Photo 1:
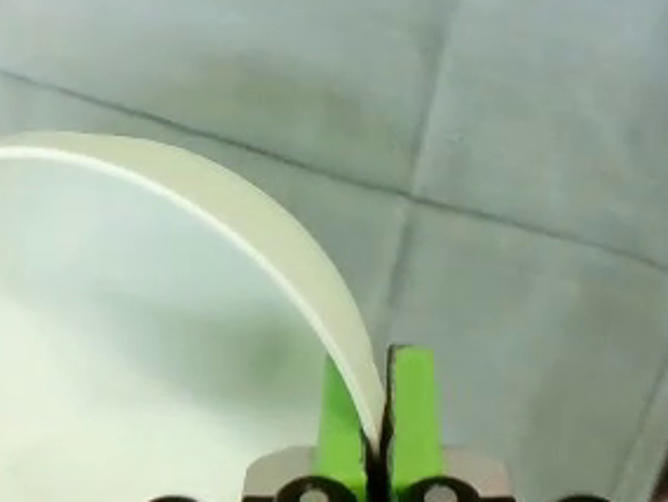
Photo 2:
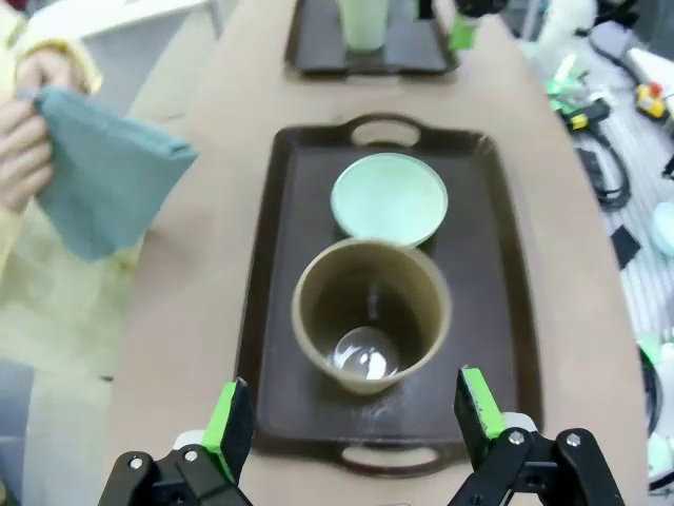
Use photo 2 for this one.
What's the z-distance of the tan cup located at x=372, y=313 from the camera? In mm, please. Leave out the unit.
340
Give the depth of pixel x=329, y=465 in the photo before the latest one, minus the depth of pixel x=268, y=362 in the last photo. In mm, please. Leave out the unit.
-236
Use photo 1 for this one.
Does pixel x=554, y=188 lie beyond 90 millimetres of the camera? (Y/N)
Y.
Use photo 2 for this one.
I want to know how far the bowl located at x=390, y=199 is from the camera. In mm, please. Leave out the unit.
392
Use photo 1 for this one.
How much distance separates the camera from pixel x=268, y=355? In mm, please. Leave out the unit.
169
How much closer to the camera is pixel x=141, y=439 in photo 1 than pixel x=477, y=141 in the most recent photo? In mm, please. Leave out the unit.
280
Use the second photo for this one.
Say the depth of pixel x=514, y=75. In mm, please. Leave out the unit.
567
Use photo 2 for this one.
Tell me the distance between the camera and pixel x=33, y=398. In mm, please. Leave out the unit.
1176
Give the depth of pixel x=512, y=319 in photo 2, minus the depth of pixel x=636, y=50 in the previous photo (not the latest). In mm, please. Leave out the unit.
173
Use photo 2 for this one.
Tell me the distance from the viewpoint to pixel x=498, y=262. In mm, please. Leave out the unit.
397
